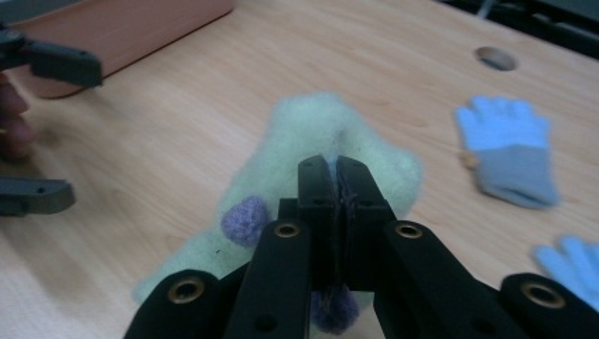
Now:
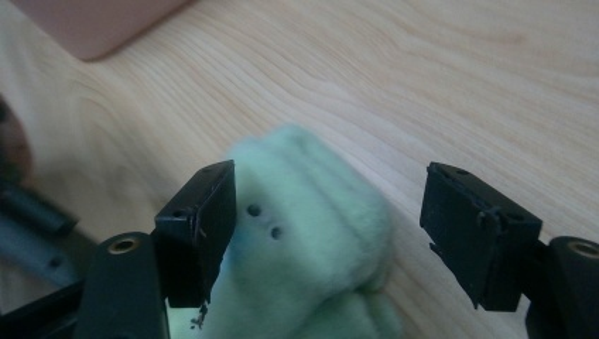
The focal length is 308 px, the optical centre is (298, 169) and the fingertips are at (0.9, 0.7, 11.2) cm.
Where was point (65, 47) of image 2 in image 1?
[30, 85]
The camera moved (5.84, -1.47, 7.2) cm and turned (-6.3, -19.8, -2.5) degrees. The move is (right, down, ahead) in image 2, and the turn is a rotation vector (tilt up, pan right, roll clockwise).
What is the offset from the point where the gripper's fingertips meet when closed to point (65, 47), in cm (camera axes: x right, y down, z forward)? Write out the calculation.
Same point in image 1: (30, 85)
Lens distortion: small
Corrected for the turn = (30, 85) rotated by (6.3, 19.8, 2.5) degrees = (177, 60)
Shift in x = 177 - 65 = 112 px
Pixels from centre = 177 - 298 = -121 px
Depth = (focal length · move right - pixels from centre · move ahead) / shift = (308 · 5.84 - (-121) · 7.2) / 112 = (1798.72 - (-871.2)) / 112 = 2669.92 / 112 = 23.8 cm
Right of the camera ≈ -18.2 cm
Down from the camera ≈ -9.5 cm
From the fingertips = (right, down, depth) - fingertips = (-18.2, -9.5, 23.8) - (0.9, 0.7, 11.2) = (-19.1, -10.2, 12.6) cm
Is that point where the fingertips would close? no
